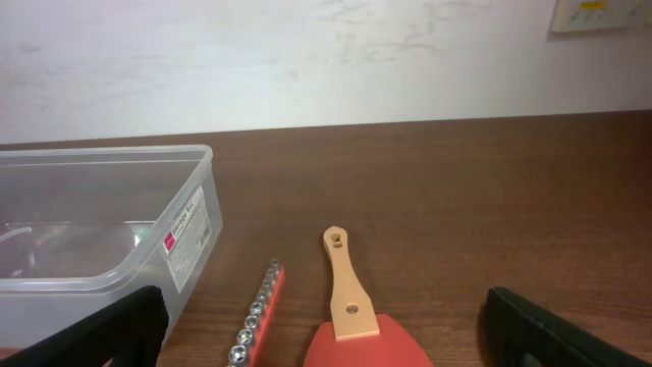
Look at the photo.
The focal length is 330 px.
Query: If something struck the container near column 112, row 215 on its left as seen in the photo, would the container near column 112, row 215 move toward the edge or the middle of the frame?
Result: the middle
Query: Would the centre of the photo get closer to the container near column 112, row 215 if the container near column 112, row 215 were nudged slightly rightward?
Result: yes
